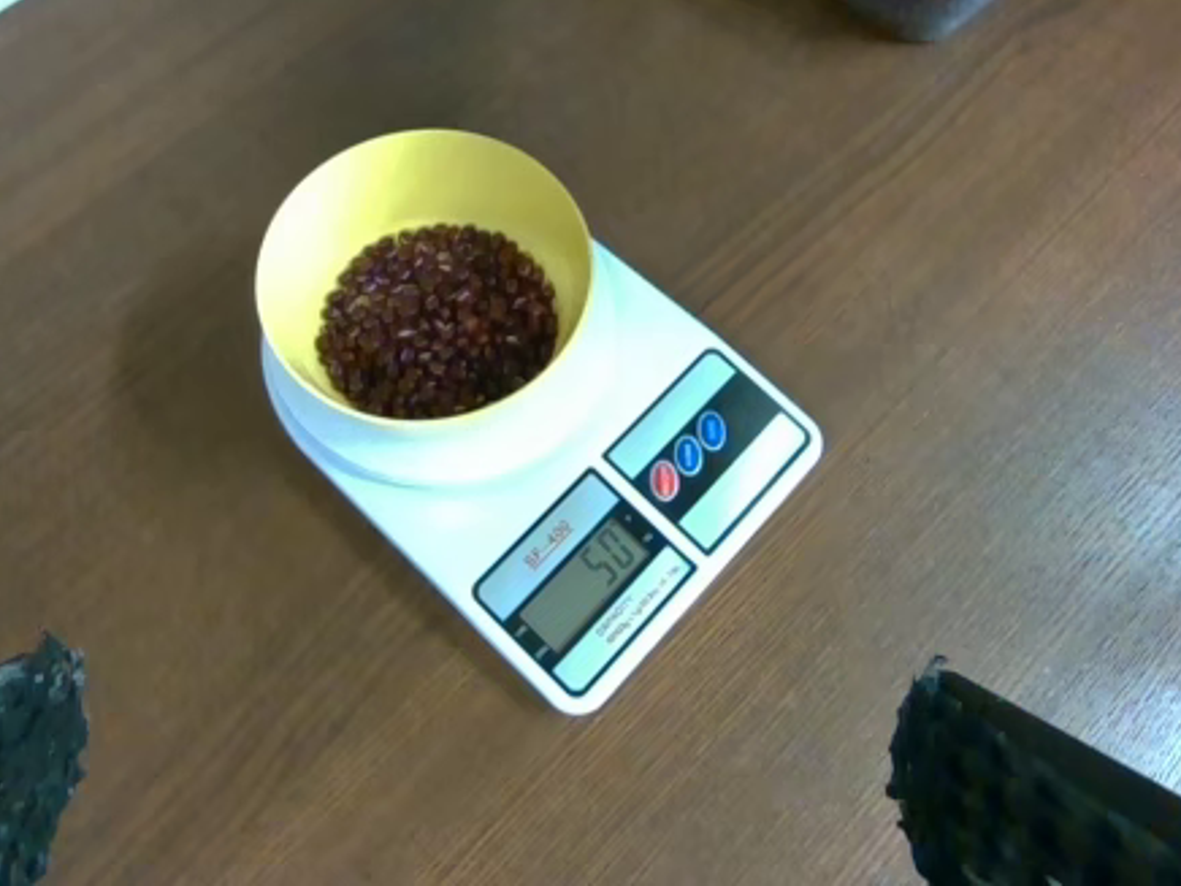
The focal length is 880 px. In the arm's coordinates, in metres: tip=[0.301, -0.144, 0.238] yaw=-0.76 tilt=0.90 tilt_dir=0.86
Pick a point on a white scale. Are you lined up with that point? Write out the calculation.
White scale: at (570, 548)
Spot straight below the gripper: (537, 784)
Gap right in the image ~ 0.013 m
Gap up in the image ~ 0.082 m
Image right, in the arm's axes = (cos(yaw), sin(yaw)) = (cos(-0.76), sin(-0.76)) = (0.725, -0.689)
Image up, in the arm's axes = (-sin(yaw), cos(yaw)) = (0.689, 0.725)
Move = gap right * image right + gap up * image up = 0.013 * (0.725, -0.689) + 0.082 * (0.689, 0.725) = (0.066, 0.050) m
Target = tip + move = (0.301, -0.144) + (0.066, 0.050) = (0.367, -0.094) m
Length of the move = sqrt(0.066**2 + 0.050**2) = 0.083 m
Lined up (within 0.02 m)? 0.083 >= 0.02, so no
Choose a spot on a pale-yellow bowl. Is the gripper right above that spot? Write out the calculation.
Pale-yellow bowl: at (413, 180)
Spot straight below the gripper: (537, 784)
Gap right in the image ~ -0.045 m
Gap up in the image ~ 0.216 m
Image right, in the arm's axes = (cos(yaw), sin(yaw)) = (cos(-0.76), sin(-0.76)) = (0.725, -0.689)
Image up, in the arm's axes = (-sin(yaw), cos(yaw)) = (0.689, 0.725)
Move = gap right * image right + gap up * image up = -0.045 * (0.725, -0.689) + 0.216 * (0.689, 0.725) = (0.116, 0.188) m
Target = tip + move = (0.301, -0.144) + (0.116, 0.188) = (0.417, 0.044) m
Length of the move = sqrt(0.116**2 + 0.188**2) = 0.221 m
Lined up (within 0.02 m)? 0.221 >= 0.02, so no
